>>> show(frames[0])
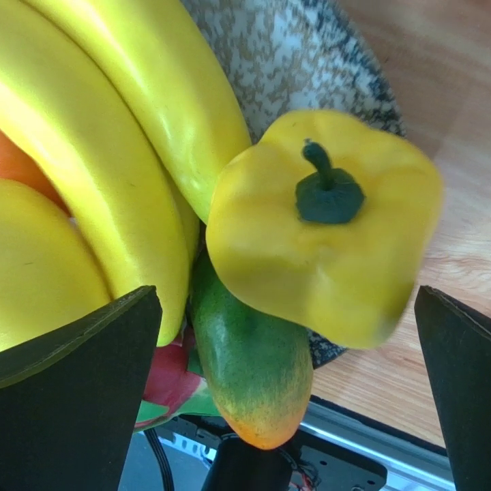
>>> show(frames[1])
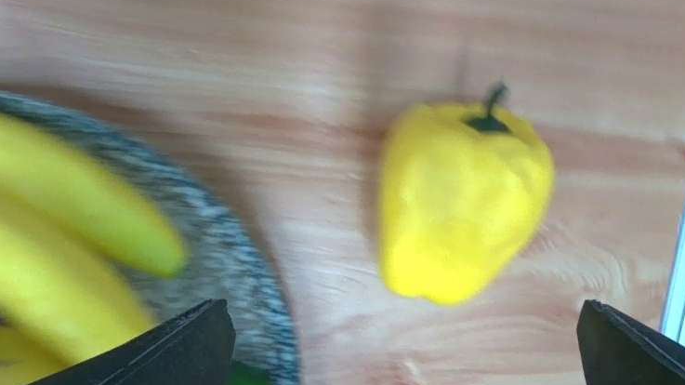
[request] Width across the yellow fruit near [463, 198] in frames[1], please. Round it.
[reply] 7cm
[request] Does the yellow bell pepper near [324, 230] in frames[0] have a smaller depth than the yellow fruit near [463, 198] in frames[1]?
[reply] yes
